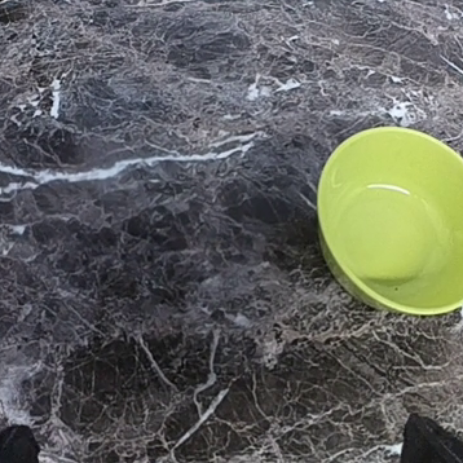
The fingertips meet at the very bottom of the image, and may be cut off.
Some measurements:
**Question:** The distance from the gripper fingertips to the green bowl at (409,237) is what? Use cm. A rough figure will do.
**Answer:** 21 cm

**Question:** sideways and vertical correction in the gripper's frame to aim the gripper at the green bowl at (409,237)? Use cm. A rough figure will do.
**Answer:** 12 cm to the right / 3 cm down

